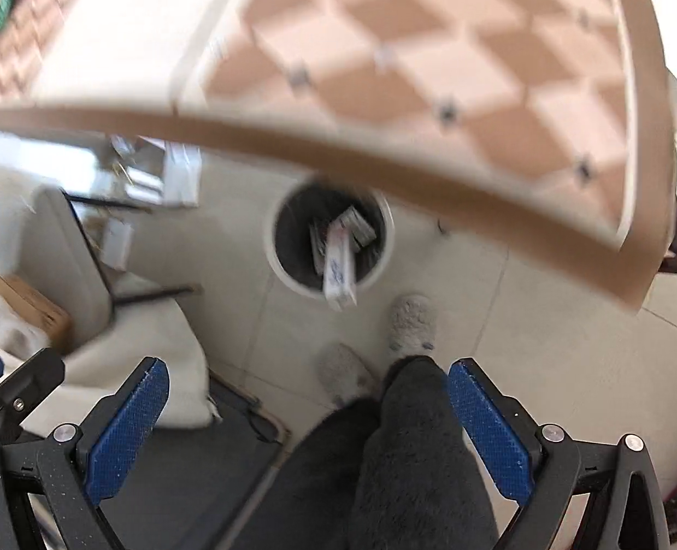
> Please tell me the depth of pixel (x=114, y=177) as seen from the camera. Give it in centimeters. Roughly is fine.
97 centimeters.
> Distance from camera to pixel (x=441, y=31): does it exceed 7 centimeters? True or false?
True.
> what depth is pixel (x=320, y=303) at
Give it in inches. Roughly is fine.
36 inches.
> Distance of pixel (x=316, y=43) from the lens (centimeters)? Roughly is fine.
16 centimeters.
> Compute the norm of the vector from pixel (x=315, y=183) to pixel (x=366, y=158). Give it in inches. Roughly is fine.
20 inches.
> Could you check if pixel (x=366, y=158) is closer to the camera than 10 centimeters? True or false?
False.
